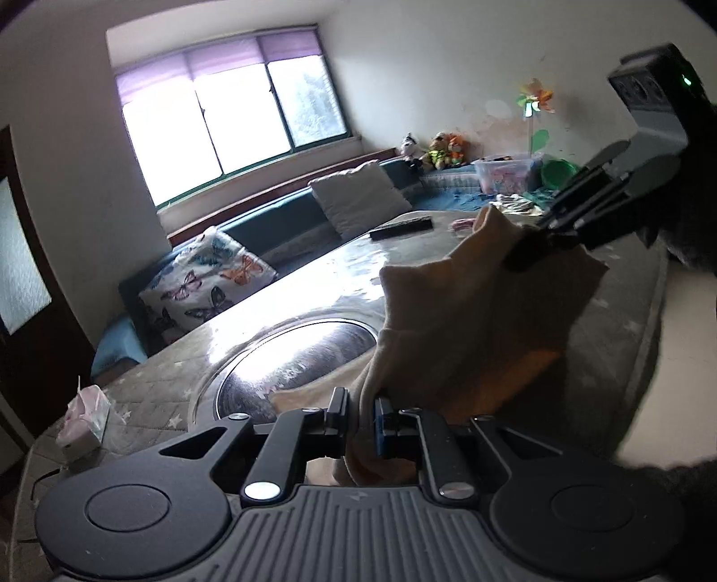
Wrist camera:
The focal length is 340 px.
the teal-blue sofa at <287, 210> depth (meters): 2.07
spatial distance pixel <336, 89> to the teal-blue sofa at <287, 210> (meters): 1.86
pixel <522, 145> z distance from camera (meters): 1.87
pixel <392, 192> rearward offset from pixel <641, 327> (meters): 2.02
farther one between pixel <336, 89> and pixel <144, 153>: pixel <336, 89>
lens-to-pixel <210, 178> distance (meters): 2.48
